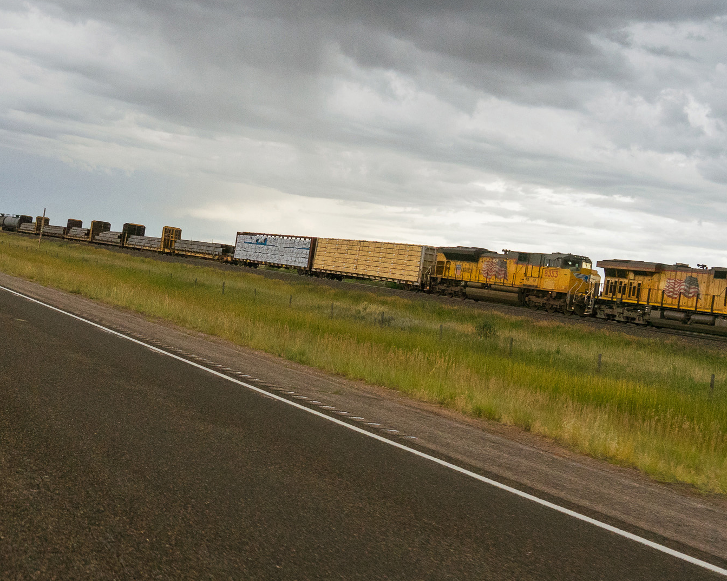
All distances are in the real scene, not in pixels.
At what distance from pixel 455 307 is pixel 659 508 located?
34.2 metres

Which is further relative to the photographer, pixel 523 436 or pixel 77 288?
pixel 77 288

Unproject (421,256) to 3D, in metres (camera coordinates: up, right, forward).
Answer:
(2.48, 4.01, 57.66)

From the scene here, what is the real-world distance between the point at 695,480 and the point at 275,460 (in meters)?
5.27

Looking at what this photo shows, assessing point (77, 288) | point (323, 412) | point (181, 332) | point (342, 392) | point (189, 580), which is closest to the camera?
point (189, 580)

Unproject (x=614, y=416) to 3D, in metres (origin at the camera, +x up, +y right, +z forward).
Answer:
(-1.99, 3.90, 13.26)

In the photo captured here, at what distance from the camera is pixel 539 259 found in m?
48.5

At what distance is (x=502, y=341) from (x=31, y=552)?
76.1ft

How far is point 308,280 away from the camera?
188 ft

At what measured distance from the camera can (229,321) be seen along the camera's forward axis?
19636mm

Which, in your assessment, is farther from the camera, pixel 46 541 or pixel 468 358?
pixel 468 358

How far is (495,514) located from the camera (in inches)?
231

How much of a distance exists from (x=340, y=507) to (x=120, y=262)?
46525 millimetres

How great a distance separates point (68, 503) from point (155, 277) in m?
32.3

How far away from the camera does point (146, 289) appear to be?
26699 millimetres

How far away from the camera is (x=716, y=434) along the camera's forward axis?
41.4 feet

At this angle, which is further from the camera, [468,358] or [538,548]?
[468,358]

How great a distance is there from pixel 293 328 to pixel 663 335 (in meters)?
21.1

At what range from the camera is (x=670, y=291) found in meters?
42.9

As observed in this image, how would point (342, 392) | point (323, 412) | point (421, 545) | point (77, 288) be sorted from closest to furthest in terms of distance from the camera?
point (421, 545) → point (323, 412) → point (342, 392) → point (77, 288)

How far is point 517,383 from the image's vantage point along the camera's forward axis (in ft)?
50.6

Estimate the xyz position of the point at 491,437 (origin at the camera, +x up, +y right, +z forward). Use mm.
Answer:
(-1744, 1477, 9770)

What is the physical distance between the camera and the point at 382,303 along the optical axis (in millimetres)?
39298
